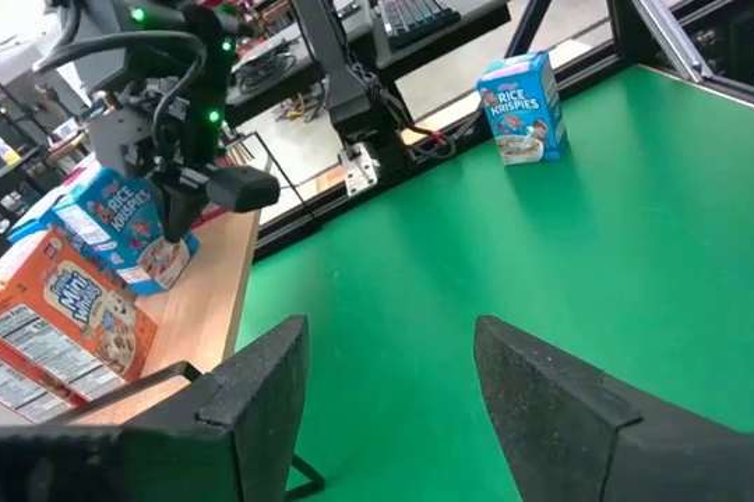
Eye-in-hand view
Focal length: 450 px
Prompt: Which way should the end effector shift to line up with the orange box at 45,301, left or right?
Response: left

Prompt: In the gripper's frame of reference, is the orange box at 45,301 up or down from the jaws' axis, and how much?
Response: down 8.1 cm

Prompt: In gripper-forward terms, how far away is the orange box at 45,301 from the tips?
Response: 18.4 cm

